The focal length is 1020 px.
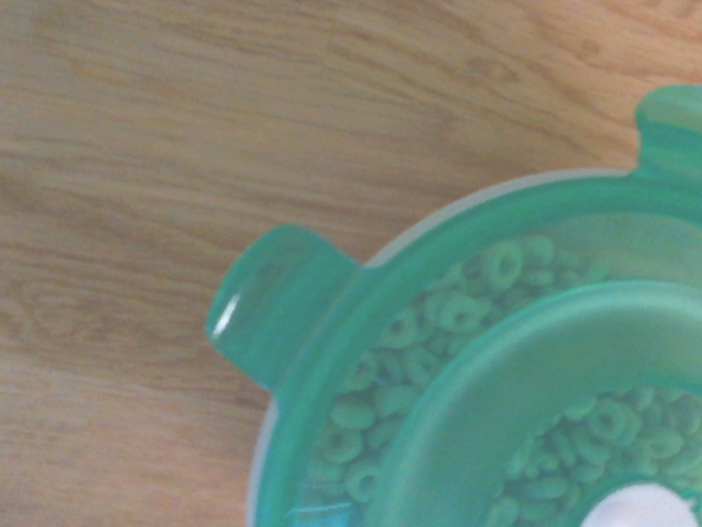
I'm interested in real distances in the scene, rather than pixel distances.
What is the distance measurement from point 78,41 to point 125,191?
4.3 cm

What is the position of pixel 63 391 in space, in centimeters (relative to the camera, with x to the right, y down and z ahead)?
(-8.1, 3.6, 29.8)

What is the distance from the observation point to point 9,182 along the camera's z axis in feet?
0.946

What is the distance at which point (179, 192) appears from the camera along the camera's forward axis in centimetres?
29.8

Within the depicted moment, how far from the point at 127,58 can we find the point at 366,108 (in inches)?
2.72

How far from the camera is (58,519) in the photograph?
0.993 ft

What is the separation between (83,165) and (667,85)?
18.2cm

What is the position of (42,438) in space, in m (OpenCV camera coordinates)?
(-0.087, 0.049, 0.299)

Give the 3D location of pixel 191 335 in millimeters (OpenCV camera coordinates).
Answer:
(-47, 21, 303)

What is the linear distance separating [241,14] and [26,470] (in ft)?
0.470

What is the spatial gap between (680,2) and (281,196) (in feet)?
0.468

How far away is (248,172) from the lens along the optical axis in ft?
0.987

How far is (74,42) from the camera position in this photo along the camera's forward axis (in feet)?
0.942

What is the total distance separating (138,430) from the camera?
30.4 cm

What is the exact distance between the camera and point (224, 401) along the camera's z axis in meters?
0.307

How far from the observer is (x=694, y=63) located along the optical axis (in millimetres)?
325

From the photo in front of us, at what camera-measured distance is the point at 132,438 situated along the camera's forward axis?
11.96 inches

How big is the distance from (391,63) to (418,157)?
0.096ft
